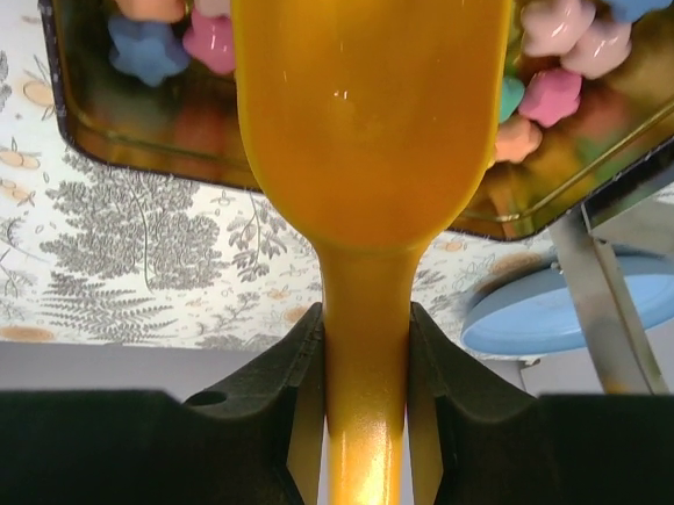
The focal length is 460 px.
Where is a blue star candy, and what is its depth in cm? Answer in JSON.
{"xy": [148, 52], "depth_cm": 13.4}
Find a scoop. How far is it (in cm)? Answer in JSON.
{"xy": [370, 67], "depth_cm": 10.4}
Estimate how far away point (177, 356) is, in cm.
47.8
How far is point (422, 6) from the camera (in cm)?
10.1
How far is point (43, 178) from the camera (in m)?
0.213
